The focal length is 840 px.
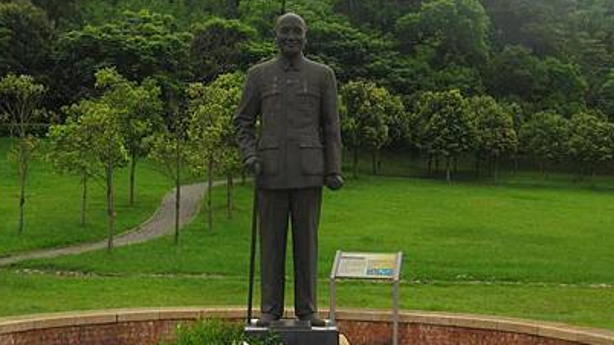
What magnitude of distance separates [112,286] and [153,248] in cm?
777

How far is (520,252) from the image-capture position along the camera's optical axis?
98.5 feet

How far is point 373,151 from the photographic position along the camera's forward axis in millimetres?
59495

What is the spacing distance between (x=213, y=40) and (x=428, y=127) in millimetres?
16554

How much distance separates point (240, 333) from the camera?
8813mm

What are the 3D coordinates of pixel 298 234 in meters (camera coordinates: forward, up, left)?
(9.28, -0.68, 0.09)

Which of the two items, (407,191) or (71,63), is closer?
(407,191)

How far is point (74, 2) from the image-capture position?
74.0 metres

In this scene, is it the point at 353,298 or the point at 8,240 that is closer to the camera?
the point at 353,298

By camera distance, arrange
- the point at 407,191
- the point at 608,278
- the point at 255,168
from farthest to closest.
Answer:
the point at 407,191, the point at 608,278, the point at 255,168

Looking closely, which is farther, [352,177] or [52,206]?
[352,177]

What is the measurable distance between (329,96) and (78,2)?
68602 millimetres

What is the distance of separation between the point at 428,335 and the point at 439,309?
4.57m

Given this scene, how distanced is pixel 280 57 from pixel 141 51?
158ft

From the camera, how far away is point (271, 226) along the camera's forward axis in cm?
930

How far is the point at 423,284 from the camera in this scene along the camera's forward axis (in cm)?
2264

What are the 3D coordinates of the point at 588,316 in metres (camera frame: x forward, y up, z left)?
(16.93, -2.89, -5.64)

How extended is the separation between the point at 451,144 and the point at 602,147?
11551 mm

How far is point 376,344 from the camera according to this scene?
12.8m

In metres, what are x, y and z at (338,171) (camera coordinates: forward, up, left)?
(9.24, 0.01, -0.34)

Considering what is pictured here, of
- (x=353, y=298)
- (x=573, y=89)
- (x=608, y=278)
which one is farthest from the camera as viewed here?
(x=573, y=89)

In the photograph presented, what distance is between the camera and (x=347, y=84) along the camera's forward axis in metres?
56.5

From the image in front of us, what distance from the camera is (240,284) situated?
21.4 metres
